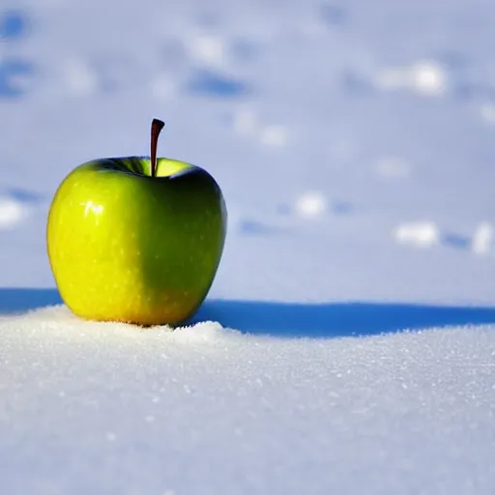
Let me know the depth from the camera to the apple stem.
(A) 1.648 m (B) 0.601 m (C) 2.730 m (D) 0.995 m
(B)
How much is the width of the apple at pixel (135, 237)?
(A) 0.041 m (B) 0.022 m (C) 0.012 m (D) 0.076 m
(D)
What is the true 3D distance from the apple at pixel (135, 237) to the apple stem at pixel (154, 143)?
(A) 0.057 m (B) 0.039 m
(A)
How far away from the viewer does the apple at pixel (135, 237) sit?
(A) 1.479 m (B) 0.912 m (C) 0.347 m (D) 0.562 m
(D)
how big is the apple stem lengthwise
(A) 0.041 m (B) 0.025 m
(B)
